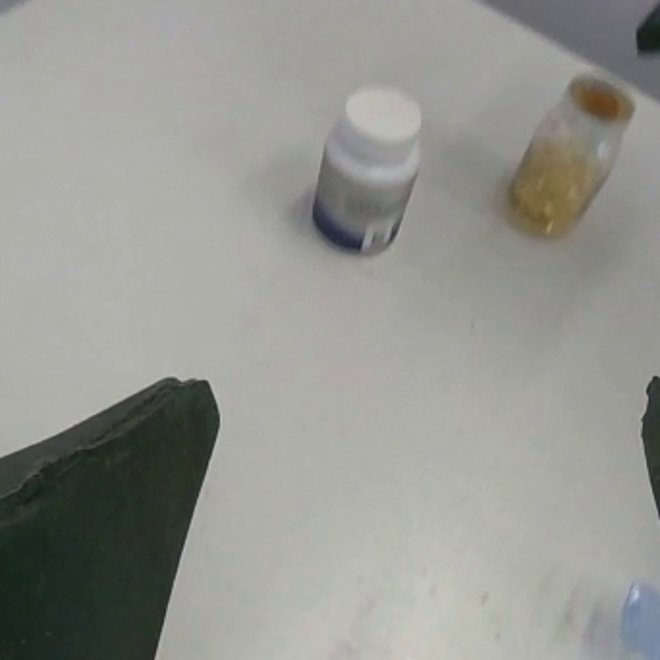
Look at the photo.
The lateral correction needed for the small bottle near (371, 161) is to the left.
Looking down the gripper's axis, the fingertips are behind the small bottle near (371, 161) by 21.0 centimetres.
